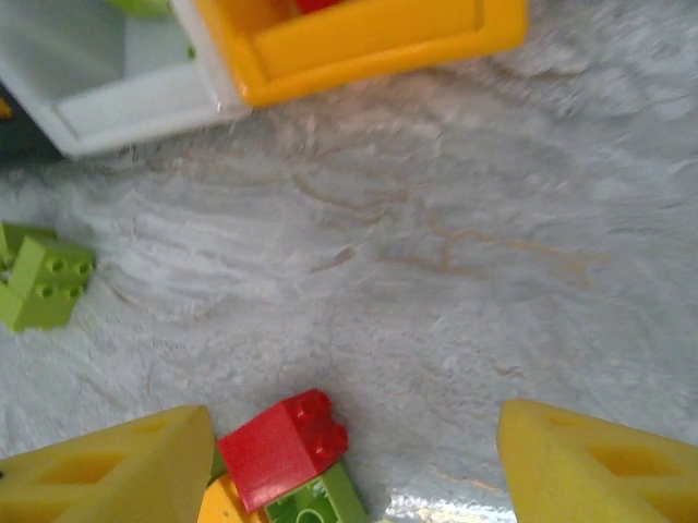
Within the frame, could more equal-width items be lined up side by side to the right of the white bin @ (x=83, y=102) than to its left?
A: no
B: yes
B
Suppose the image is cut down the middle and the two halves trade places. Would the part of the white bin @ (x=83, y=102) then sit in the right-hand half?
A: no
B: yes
B
